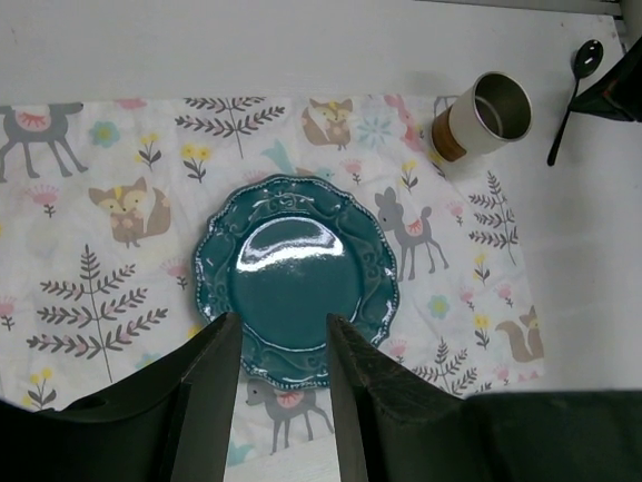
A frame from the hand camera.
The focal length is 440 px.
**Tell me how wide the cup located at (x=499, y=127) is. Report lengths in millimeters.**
68

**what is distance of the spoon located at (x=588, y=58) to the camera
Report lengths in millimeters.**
603

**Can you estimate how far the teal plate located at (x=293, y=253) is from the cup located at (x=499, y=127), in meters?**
0.275

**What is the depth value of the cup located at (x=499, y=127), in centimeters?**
48.2

